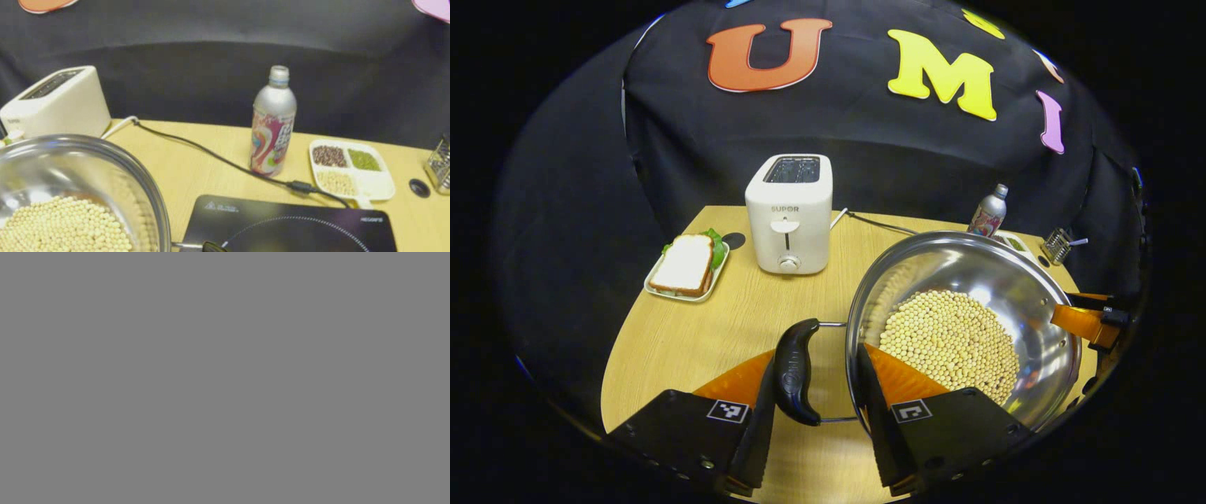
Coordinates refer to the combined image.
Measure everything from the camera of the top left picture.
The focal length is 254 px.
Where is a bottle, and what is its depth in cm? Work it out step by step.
Position in the image: (272, 122)
Edges: (251, 118), (294, 123)
Apparent span = √((294 - 251)² + (123 - 118)²) = 43 px
Physical span ≈ 6.5 cm
Distance = focal length × physical span / apparent span = 254 × 6.5 / 43 = 38.4 cm
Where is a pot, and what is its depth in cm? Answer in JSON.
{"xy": [40, 181], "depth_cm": 24.2}
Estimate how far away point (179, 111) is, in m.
0.634
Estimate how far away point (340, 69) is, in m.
0.486
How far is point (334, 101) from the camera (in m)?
0.543
